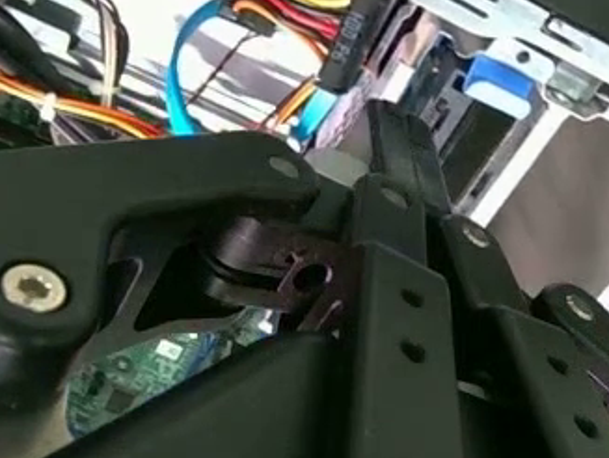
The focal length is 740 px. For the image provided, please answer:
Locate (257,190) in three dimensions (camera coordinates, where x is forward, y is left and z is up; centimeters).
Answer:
(10.8, 0.7, 0.6)

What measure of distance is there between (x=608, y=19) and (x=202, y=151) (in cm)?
9.8

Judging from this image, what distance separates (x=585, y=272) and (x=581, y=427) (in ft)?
0.589

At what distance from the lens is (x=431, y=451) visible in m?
0.071

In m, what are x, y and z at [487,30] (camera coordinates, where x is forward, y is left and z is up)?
(0.162, -0.041, 0.044)

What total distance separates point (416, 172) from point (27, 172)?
0.080 m

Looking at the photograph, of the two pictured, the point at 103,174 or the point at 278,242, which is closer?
the point at 103,174

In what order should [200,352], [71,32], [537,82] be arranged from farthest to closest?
[200,352]
[71,32]
[537,82]

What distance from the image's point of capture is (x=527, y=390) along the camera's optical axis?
0.089m

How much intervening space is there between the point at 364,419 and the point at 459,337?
0.043m

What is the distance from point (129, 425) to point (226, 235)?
43mm

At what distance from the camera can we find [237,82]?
35.3cm

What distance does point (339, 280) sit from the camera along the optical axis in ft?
0.332

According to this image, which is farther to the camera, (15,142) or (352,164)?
(15,142)

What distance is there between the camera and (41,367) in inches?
2.78

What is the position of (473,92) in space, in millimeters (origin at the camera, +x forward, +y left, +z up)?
(176, -41, 33)

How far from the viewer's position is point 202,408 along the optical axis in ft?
0.242

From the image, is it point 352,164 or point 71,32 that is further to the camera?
point 71,32

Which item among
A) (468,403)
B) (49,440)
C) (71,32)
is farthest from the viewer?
(71,32)

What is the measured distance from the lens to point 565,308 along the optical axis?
117 millimetres

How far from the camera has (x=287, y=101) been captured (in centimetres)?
28.1

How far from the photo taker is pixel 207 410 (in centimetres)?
7.4

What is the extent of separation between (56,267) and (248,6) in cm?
11.8
